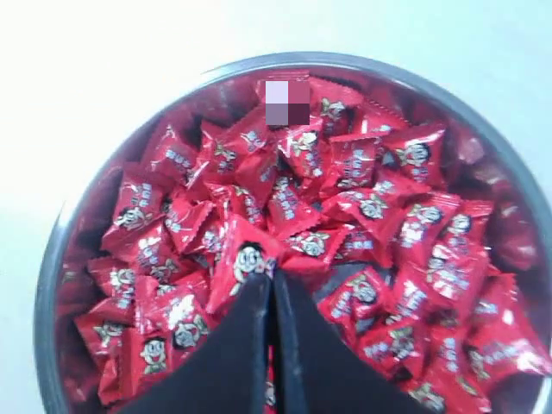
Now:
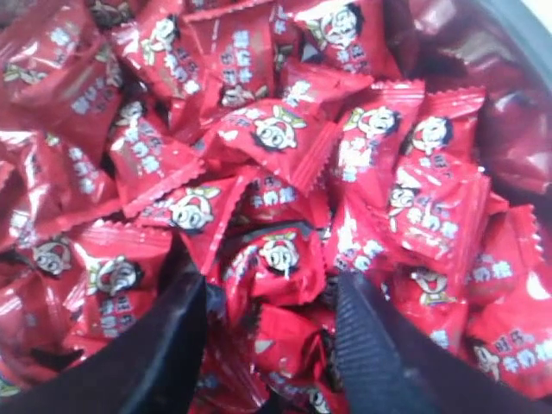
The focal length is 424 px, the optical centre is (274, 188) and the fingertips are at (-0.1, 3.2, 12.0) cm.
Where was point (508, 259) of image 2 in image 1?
[495, 302]
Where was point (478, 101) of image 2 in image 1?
[489, 209]
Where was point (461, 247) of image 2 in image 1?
[469, 294]
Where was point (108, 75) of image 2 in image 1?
[275, 161]
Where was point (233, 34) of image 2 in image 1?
[353, 151]
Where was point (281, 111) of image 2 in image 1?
[375, 197]
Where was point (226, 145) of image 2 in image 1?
[342, 210]
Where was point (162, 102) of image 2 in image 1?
[297, 178]
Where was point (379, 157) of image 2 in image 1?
[426, 236]
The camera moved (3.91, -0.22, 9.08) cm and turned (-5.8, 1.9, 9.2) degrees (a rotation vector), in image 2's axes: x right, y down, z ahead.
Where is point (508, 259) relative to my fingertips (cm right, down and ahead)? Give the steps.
Match in image 1: (495, 302)
Lens distortion: small
With the camera's turn undone = (495, 302) rotated by (5.8, -1.9, -9.2) degrees = (485, 222)
Shift in y = 222 - 259 = -37 px
Pixels from centre = 222 - 188 = 34 px
Depth = (focal length * move down - pixels from centre * move ahead) / shift = (424 * (-0.22) - 34 * 9.08) / (-37) = (-93.28 - 308.72) / (-37) = -402 / (-37) = 10.9 cm
Right of the camera = (x - centre x) * depth / focal length = (508 - 274) * 10.9 / 424 = 6.0 cm
Down from the camera = (y - centre y) * depth / focal length = (259 - 188) * 10.9 / 424 = 1.8 cm
From the fingertips = (right, down, depth) - fingertips = (6.0, 1.8, 10.9) - (-0.1, 3.2, 12.0) = (6.1, -1.4, -1.1) cm
Is that point where the fingertips would close? no
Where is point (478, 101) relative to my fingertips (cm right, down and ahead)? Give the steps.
Match in image 1: (489, 209)
Lens distortion: small
With the camera's turn undone = (489, 209) rotated by (5.8, -1.9, -9.2) degrees = (470, 133)
Shift in y = 133 - 101 = 32 px
Pixels from centre = 133 - 188 = -55 px
Depth = (focal length * move down - pixels from centre * move ahead) / shift = (424 * (-0.22) - (-55) * 9.08) / 32 = (-93.28 - (-499.4)) / 32 = 406.12 / 32 = 12.7 cm
Right of the camera = (x - centre x) * depth / focal length = (478 - 274) * 12.7 / 424 = 6.1 cm
Down from the camera = (y - centre y) * depth / focal length = (101 - 188) * 12.7 / 424 = -2.6 cm
From the fingertips = (right, down, depth) - fingertips = (6.1, -2.6, 12.7) - (-0.1, 3.2, 12.0) = (6.2, -5.8, 0.7) cm
Is that point where the fingertips would close? no
